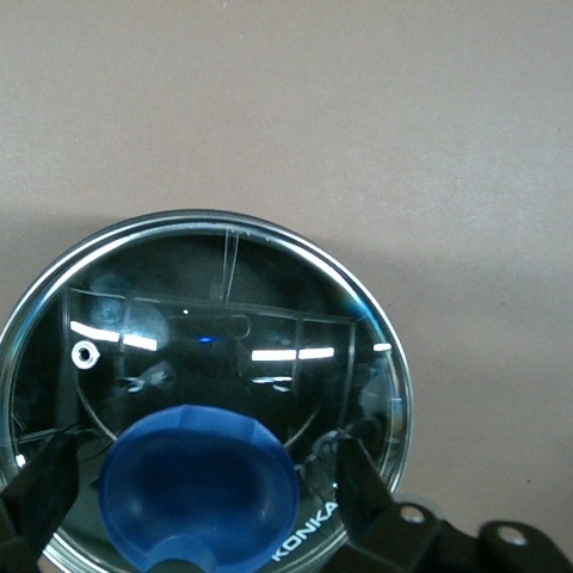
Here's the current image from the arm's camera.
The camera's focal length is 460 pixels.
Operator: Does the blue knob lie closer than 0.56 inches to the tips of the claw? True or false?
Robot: false
